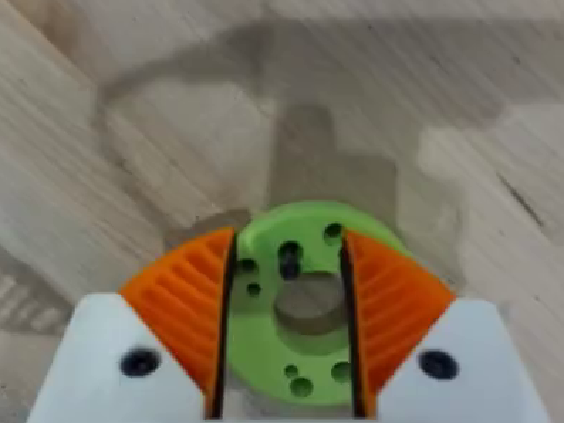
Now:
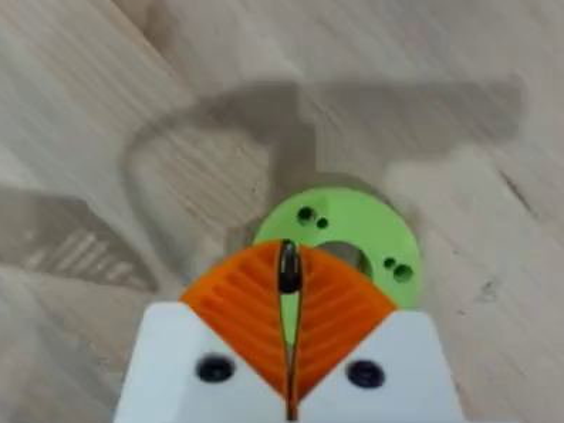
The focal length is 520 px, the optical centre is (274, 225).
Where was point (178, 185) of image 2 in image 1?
[105, 215]
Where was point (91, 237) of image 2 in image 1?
[9, 281]
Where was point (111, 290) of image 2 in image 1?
[39, 340]
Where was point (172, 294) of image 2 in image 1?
hidden
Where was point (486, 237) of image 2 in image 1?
[488, 261]
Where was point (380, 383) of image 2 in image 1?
on the gripper
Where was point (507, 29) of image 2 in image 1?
out of view
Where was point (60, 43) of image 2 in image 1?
out of view
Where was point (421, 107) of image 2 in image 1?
[398, 105]
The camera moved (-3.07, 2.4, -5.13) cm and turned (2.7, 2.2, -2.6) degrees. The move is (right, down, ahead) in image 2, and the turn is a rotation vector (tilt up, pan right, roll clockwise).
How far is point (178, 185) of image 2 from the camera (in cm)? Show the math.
Same point in image 1: (105, 215)
Lens distortion: small
With the camera's turn undone = (105, 215) rotated by (-2.7, -2.2, 2.6) degrees = (83, 231)
Disparity in x = 83 - 178 = -95 px
Pixels from centre = 83 - 274 = -191 px
Depth = (focal length * move right - pixels from centre * move ahead) / disparity = (520 * (-3.07) - (-191) * (-5.13)) / (-95) = (-1596.4 - 979.83) / (-95) = -2576.23 / (-95) = 27.1 cm
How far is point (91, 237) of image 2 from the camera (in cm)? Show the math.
Same point in image 1: (9, 281)
Lens distortion: small
With the camera's turn undone = (9, 281) rotated by (-2.7, -2.2, 2.6) degrees = (-21, 294)
Disparity in x = -21 - 91 = -112 px
Pixels from centre = -21 - 274 = -295 px
Depth = (focal length * move right - pixels from centre * move ahead) / disparity = (520 * (-3.07) - (-295) * (-5.13)) / (-112) = (-1596.4 - 1513.35) / (-112) = -3109.75 / (-112) = 27.8 cm
